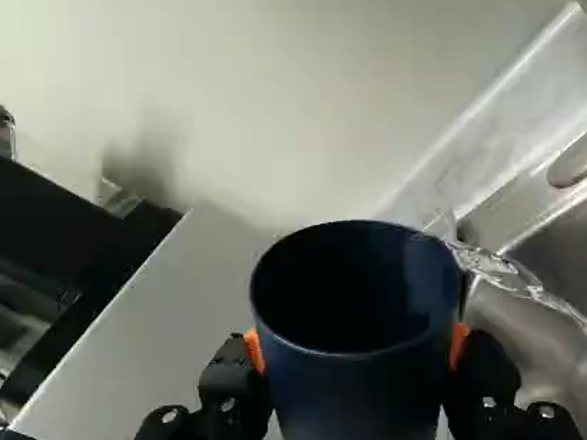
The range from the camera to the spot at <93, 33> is 53.6 cm.
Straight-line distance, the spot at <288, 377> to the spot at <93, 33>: 58.9 cm.
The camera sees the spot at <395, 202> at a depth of 50.4 cm.
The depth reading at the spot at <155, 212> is 57.0 cm.
